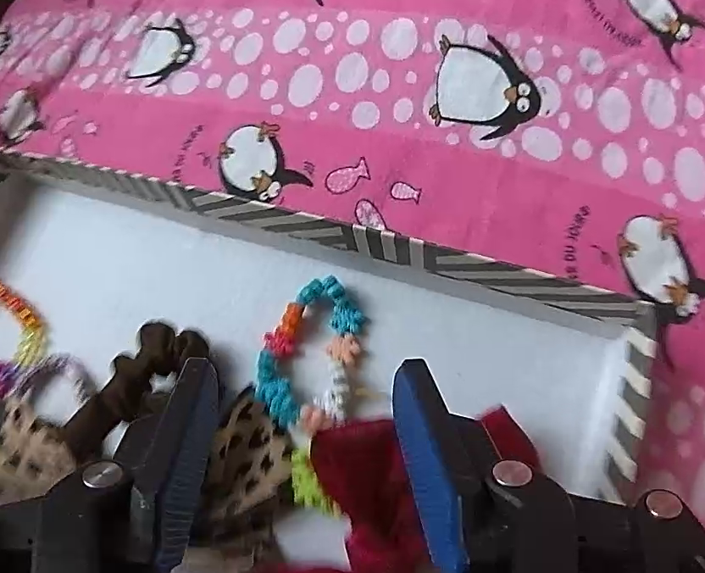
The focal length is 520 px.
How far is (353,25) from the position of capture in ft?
0.818

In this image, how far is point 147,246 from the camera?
23.3cm

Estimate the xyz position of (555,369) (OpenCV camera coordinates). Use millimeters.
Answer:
(76, 31, 183)

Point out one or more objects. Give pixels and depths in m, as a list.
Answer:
- red bow [360,557]: 0.152 m

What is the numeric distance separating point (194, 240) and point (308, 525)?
133 millimetres

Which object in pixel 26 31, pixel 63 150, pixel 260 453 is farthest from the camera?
pixel 26 31

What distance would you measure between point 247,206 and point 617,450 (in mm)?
157

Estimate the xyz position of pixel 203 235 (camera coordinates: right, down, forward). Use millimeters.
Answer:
(-67, -23, 229)

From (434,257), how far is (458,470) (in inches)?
4.04

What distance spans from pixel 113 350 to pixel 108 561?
171 millimetres

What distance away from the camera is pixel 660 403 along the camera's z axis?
0.173 m

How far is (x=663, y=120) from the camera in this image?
0.668 ft

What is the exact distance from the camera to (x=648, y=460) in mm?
166

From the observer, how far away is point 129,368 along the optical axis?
18.3cm

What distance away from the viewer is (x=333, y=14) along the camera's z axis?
10.03 inches

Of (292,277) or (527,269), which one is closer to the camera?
(527,269)

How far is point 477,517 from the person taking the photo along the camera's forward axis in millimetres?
75

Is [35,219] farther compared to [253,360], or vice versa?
[35,219]
